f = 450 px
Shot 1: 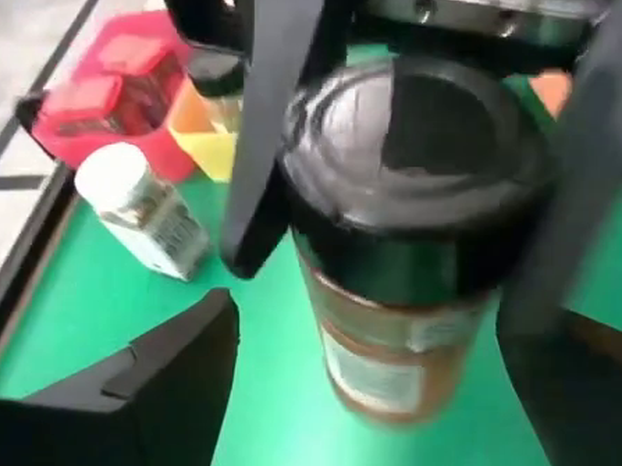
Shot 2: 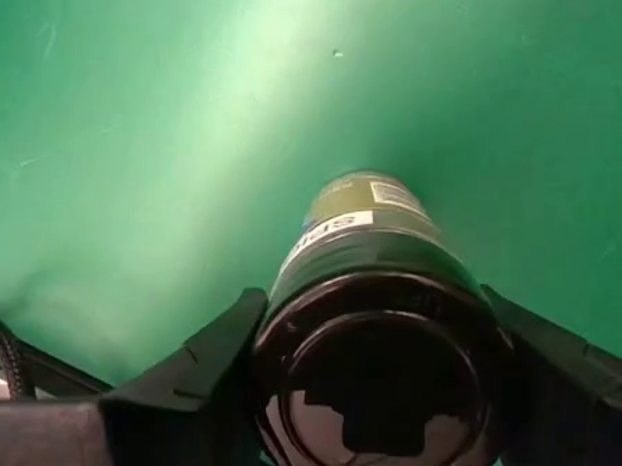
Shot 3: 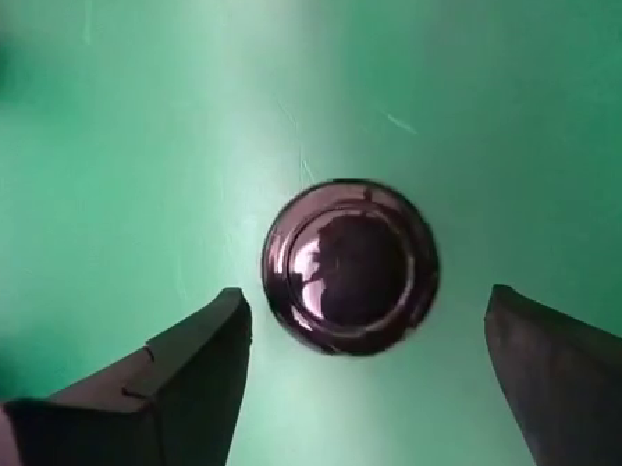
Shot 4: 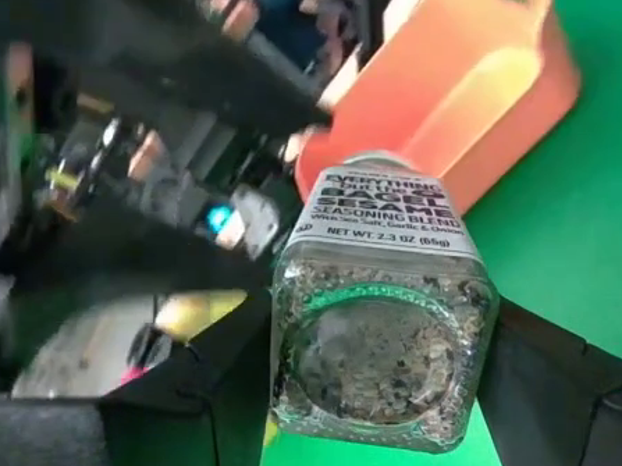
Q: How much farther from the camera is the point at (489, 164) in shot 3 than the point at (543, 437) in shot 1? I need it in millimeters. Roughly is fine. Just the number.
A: 118
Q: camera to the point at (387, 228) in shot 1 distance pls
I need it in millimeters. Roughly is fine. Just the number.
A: 66
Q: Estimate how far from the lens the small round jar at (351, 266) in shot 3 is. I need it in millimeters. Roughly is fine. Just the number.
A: 109
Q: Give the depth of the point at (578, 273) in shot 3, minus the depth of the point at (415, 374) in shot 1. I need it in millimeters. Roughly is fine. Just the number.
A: 98
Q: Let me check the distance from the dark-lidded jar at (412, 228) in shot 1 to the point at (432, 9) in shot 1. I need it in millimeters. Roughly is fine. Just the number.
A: 76
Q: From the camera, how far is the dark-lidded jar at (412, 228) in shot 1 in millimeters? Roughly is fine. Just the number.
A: 65
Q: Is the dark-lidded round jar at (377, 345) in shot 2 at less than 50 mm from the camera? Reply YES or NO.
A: NO
